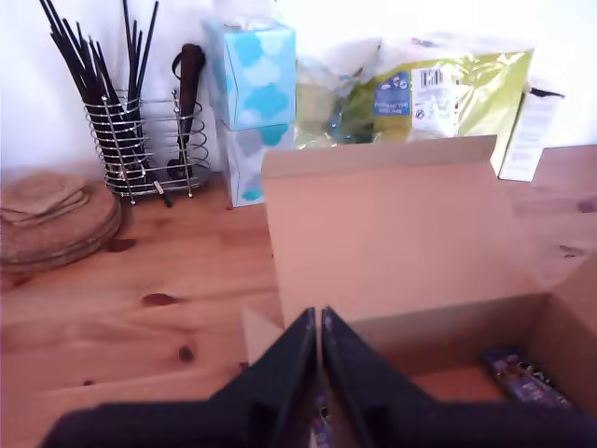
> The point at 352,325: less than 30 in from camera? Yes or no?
yes
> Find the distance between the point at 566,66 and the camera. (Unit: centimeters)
75.4
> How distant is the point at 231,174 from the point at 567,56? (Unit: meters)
0.626
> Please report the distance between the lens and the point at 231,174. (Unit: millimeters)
609
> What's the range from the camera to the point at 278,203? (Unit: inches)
14.5
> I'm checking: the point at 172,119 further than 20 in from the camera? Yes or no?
yes
